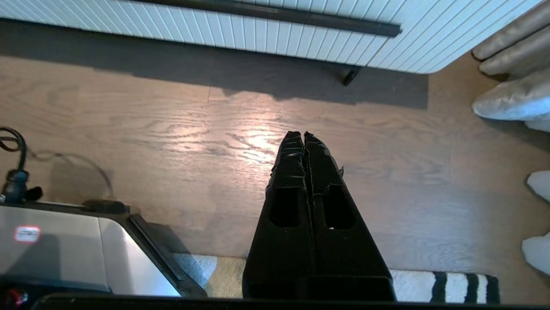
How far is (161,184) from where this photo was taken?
0.65m

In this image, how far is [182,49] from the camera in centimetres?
69.4

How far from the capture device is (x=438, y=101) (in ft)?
2.34

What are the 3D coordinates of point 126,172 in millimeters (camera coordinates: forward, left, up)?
(648, 353, -38)

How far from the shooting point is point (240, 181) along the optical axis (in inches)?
25.90

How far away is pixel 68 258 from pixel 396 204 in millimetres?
649

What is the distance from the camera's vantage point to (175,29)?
52.9 cm

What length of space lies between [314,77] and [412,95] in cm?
25.9

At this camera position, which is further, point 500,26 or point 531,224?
point 531,224

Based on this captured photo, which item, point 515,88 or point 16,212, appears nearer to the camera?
point 16,212

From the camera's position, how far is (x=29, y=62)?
66.5 cm

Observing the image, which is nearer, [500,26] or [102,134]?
[500,26]

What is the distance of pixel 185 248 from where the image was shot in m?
0.63

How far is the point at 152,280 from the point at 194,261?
0.806 ft

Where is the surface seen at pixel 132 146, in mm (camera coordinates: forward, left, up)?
(656, 344, 22)

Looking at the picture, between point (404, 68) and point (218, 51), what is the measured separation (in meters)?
0.44

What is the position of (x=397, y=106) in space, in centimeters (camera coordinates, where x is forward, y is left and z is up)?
(70.5, -30.8, 12.7)

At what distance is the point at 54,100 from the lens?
65.9 cm

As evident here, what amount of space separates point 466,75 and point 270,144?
0.55 m

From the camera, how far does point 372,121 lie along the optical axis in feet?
2.28

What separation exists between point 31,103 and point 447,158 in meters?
1.02
